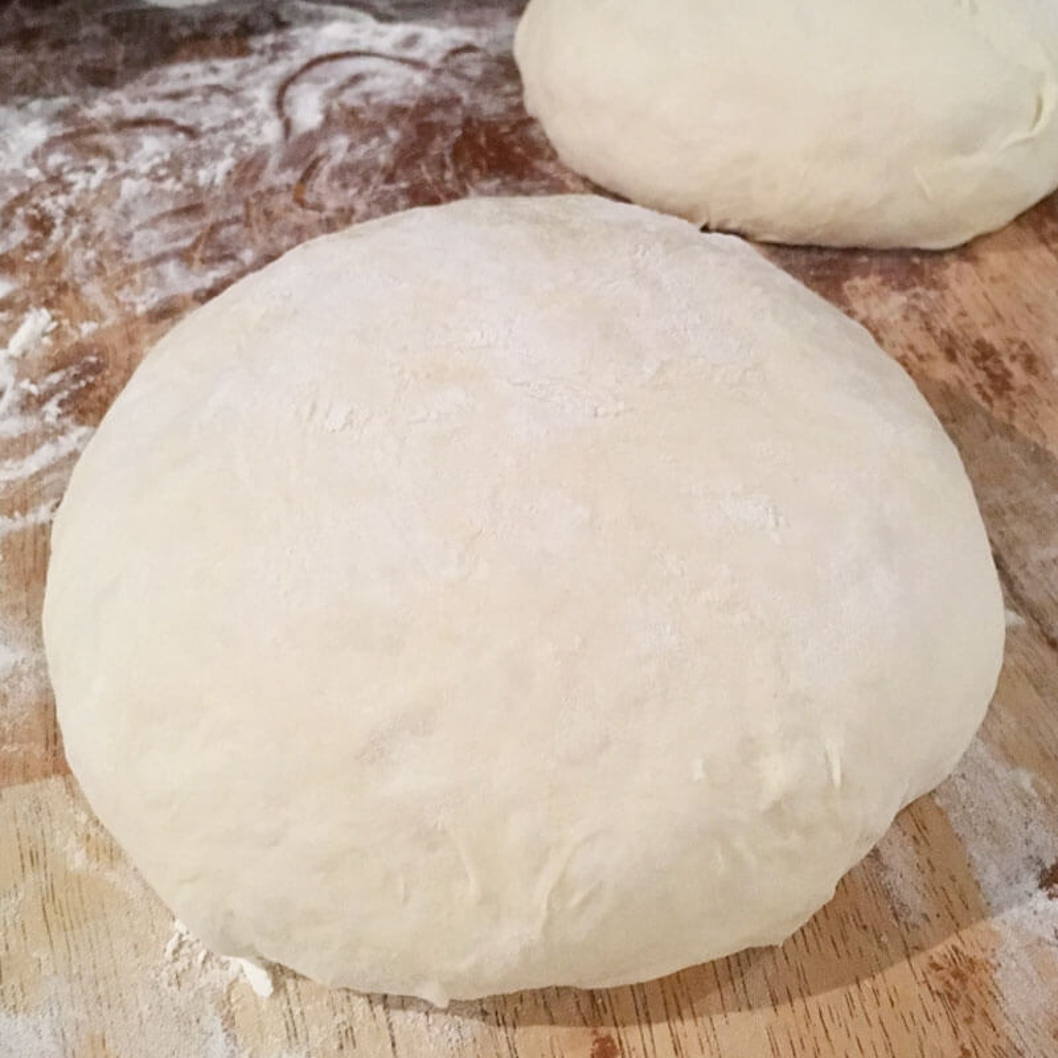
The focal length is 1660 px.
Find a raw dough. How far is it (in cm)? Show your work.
Position in the image: (515, 606)
Edge pixels: (52, 652), (991, 560)
Size in the image = √((991 − 52)² + (652 − 560)²) = 943 px
True size ≈ 22.0 cm
Distance from the camera = focal length × true size / size in the image = 1660 × 22.0 / 943 = 38.7 cm
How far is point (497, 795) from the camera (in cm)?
36.7
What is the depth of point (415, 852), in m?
0.368
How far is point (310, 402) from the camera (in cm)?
40.7
